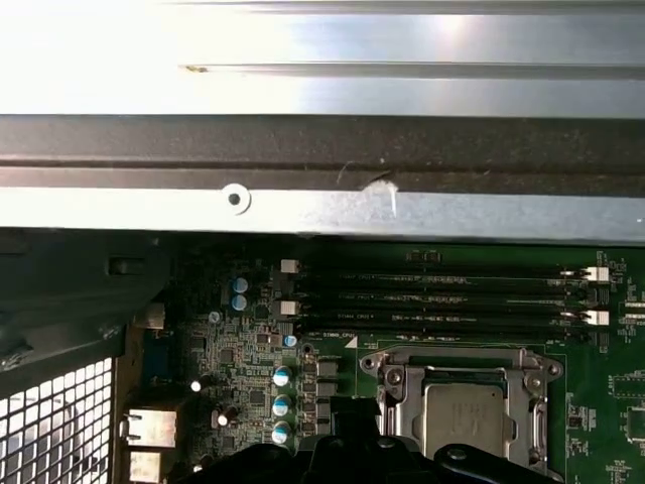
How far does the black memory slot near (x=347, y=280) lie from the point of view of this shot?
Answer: 20.8 centimetres.
